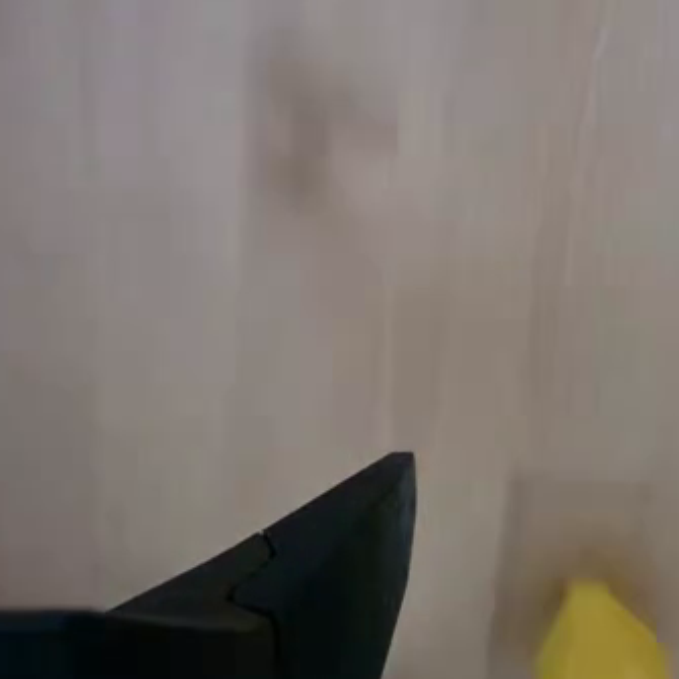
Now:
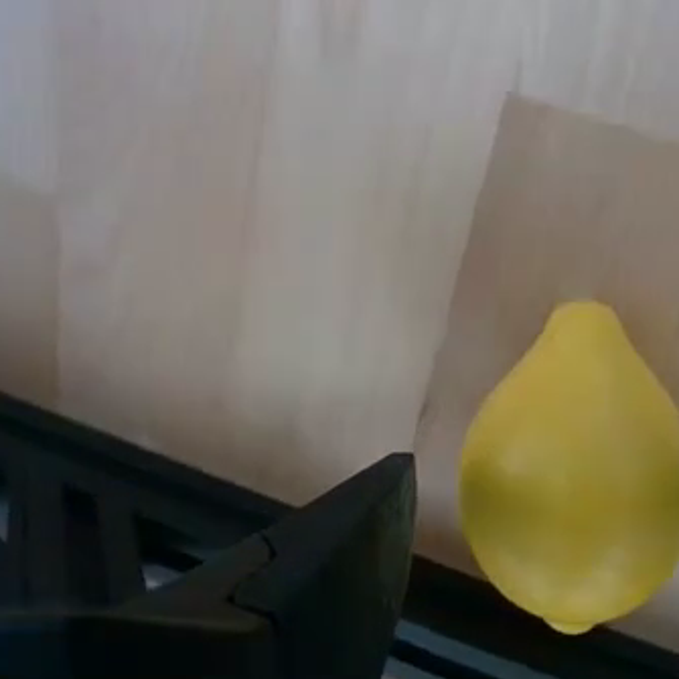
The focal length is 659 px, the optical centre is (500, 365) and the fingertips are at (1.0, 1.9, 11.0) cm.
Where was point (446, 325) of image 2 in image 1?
[496, 596]
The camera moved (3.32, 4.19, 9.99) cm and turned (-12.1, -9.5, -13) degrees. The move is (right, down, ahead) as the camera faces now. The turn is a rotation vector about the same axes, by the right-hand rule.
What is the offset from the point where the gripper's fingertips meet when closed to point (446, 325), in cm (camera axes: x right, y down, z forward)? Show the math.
Match in image 1: (496, 596)
Lens distortion: small
Corrected for the turn = (496, 596) rotated by (12.1, 9.5, 13) degrees = (568, 456)
Parallax in y = 456 - 325 = 131 px
Pixels from centre = 456 - 365 = 91 px
Depth = (focal length × move down - pixels from centre × move ahead) / parallax = (659 × 4.19 - 91 × 9.99) / 131 = (2761.21 - 909.09) / 131 = 1852.12 / 131 = 14.1 cm
Right of the camera = (x - centre x) × depth / focal length = (446 - 500) × 14.1 / 659 = -1.2 cm
Down from the camera = (y - centre y) × depth / focal length = (325 - 365) × 14.1 / 659 = -0.9 cm
Offset = (right, down, depth) - fingertips = (-1.2, -0.9, 14.1) - (1.0, 1.9, 11.0) = (-2.2, -2.8, 3.1) cm
Between the fingers? no
